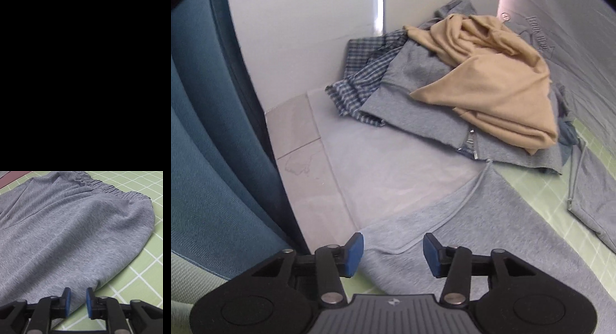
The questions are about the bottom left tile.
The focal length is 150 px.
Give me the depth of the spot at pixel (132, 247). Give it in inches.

~8 in.

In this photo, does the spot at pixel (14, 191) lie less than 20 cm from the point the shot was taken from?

No.

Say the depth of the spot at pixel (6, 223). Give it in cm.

~30 cm.

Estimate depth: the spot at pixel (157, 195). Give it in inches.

~11 in.

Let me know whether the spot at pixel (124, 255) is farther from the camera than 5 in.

Yes.

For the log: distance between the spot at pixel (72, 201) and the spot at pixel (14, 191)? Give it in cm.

~22 cm.

